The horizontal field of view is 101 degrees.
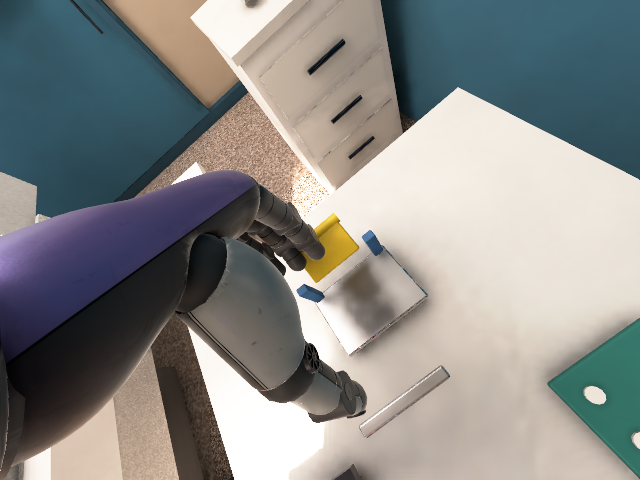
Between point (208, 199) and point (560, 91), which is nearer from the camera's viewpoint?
point (208, 199)

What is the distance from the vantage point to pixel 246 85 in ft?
3.83

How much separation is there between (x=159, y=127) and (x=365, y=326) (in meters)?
2.39

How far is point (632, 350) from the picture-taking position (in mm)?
267

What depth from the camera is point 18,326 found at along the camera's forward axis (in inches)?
2.52

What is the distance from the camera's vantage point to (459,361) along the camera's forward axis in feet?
1.10

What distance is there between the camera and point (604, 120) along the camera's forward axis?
0.70m

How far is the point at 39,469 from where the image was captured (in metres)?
0.65

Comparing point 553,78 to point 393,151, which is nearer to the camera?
point 393,151

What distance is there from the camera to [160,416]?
1015mm

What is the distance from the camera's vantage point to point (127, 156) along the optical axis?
2.11m

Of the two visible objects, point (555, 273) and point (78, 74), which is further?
point (78, 74)

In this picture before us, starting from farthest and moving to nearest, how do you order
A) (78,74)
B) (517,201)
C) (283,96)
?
1. (78,74)
2. (283,96)
3. (517,201)

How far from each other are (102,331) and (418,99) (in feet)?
5.12

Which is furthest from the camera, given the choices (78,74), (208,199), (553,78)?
(78,74)

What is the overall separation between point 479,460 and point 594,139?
36.36 inches

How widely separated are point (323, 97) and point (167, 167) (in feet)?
6.14

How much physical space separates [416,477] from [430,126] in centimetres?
51.4

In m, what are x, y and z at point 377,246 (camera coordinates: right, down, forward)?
(0.082, 0.009, 0.379)

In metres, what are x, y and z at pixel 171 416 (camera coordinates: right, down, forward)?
(-0.754, 0.897, 1.348)

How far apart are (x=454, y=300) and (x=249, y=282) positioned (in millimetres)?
327

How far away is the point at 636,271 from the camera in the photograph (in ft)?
0.99

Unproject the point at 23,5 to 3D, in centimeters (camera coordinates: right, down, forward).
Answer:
(-153.3, -121.3, 137.2)
